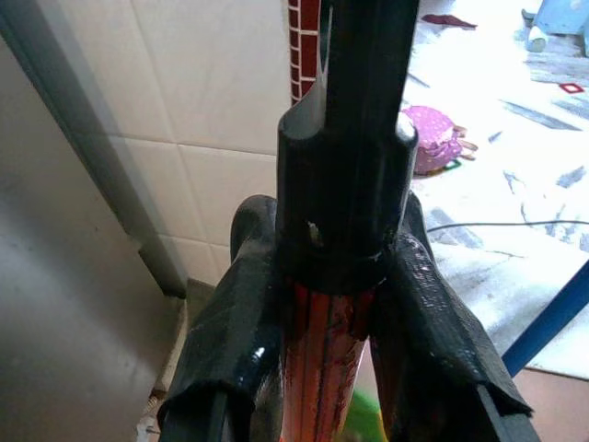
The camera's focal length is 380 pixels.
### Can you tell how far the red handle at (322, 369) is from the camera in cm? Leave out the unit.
9.0

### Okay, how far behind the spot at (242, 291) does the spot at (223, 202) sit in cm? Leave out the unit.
55.1

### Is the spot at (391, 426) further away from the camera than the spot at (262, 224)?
No

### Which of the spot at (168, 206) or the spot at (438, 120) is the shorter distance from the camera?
spot at (168, 206)

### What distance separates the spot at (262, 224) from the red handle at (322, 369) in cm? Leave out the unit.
3.8

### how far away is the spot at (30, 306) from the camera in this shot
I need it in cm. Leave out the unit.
44.7

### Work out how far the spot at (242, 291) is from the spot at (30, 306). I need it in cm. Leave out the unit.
49.8

